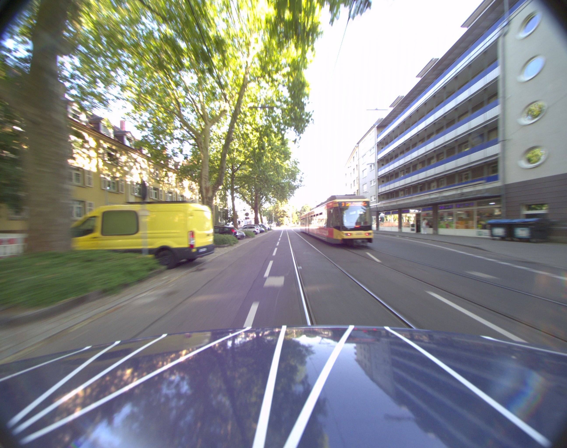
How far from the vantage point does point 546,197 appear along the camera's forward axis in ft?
38.3

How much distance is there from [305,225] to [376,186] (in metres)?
15.0

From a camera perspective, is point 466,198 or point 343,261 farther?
point 466,198

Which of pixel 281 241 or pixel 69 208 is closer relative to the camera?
pixel 69 208

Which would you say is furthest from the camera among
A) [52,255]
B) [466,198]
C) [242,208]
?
[242,208]

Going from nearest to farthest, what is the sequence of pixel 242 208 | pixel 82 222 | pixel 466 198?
pixel 82 222 < pixel 466 198 < pixel 242 208

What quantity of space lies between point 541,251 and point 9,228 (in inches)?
1184

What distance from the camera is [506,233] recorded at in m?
12.9

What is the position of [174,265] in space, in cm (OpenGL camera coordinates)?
(-400, -142, -727)

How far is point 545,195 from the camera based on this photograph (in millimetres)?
11716

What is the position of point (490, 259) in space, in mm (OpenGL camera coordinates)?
(8926, -1422, -8631)

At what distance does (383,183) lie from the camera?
32.9m

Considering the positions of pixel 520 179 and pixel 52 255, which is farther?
pixel 520 179

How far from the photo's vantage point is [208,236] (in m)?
8.52

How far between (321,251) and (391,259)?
3794 millimetres

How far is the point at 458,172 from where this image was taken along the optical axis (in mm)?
19682

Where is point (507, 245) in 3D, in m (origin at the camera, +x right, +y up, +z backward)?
(12.94, -1.11, -11.54)

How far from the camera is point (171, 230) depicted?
717 centimetres

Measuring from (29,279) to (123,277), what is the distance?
157cm

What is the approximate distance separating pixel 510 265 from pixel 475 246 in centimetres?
524

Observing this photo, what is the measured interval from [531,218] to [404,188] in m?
15.5

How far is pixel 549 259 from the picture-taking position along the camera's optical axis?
8.07m

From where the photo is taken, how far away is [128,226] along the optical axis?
7380 millimetres
